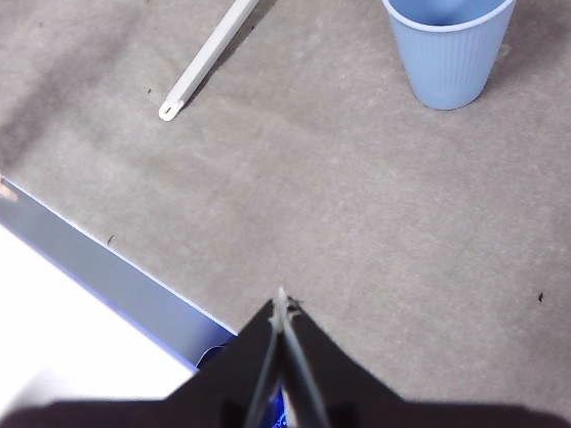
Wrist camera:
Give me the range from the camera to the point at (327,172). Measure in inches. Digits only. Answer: 15.0
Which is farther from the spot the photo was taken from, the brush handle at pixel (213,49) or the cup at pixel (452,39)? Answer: brush handle
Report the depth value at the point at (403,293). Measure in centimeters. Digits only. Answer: 33.2
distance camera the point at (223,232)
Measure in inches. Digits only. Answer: 15.4
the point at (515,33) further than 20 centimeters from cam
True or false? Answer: true
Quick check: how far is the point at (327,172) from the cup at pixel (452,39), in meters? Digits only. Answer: 0.137
